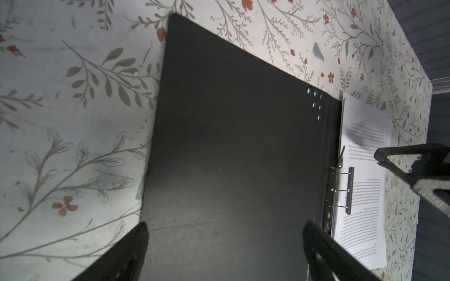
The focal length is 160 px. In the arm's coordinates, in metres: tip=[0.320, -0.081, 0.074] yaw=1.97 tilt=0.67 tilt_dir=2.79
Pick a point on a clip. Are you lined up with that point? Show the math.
Clip: pixel (350, 191)
Spot straight below the gripper: (192, 199)
Error right in the picture: about 0.277 m
Error up in the picture: about -0.030 m (measured in the arm's xy plane; from this camera angle, the point appears above the landing spot)
Picture right, in the arm's axes = (cos(yaw), sin(yaw)) = (cos(1.97), sin(1.97)) = (-0.389, 0.921)
Picture up, in the arm's axes = (-sin(yaw), cos(yaw)) = (-0.921, -0.389)
Move = error right * picture right + error up * picture up = 0.277 * (-0.389, 0.921) + (-0.030) * (-0.921, -0.389) = (-0.080, 0.267) m
Target = tip + move = (0.320, -0.081) + (-0.080, 0.267) = (0.240, 0.186) m
Length of the move = sqrt((-0.080)^2 + 0.267^2) = 0.279 m
Lined up (within 0.02 m)? 0.279 >= 0.02, so no
